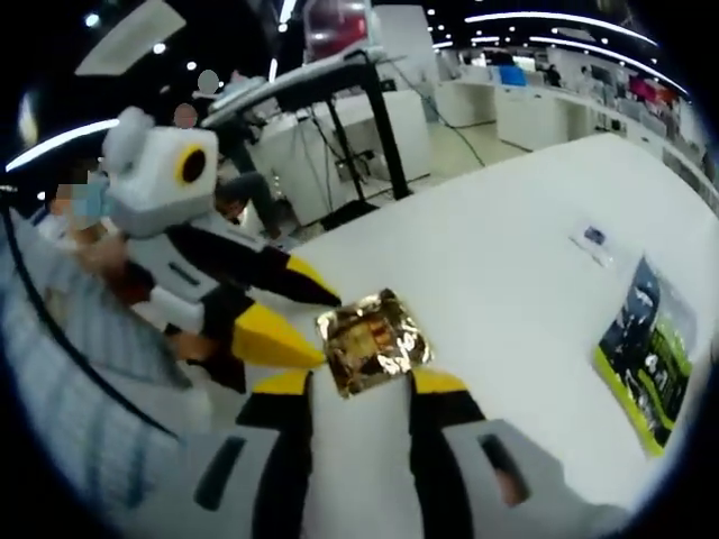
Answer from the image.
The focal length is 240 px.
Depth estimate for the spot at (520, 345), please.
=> 11.5 cm.
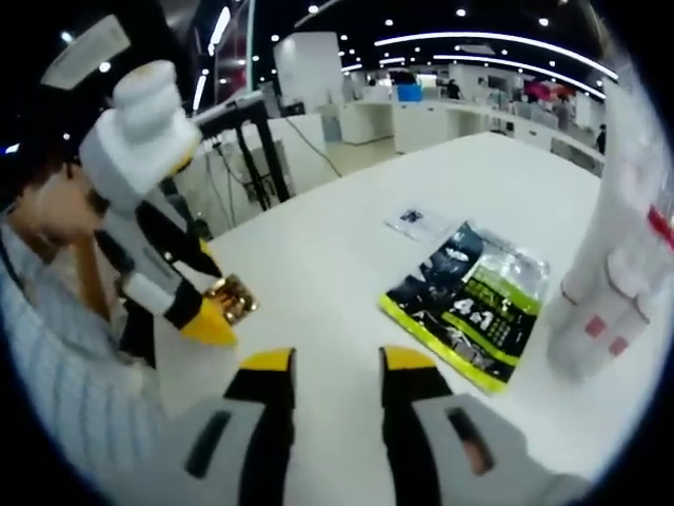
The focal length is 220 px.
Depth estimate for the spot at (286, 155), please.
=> 175.1 cm.
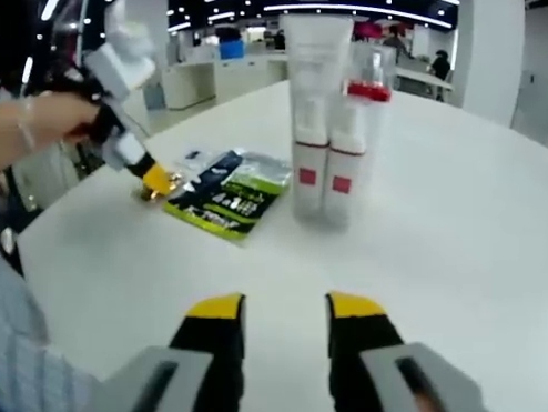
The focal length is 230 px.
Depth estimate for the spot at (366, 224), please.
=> 22.6 cm.
